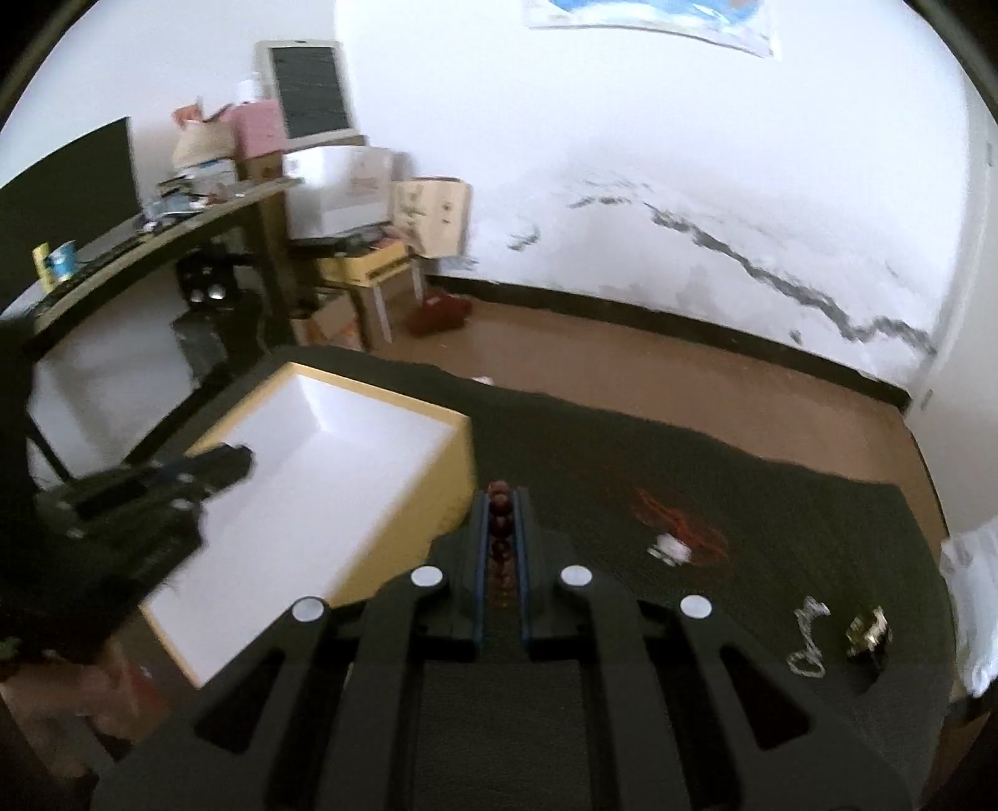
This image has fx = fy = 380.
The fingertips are 215mm off the table.
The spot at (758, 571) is 0mm above the table.
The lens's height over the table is 326mm.
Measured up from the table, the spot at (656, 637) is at 245mm.
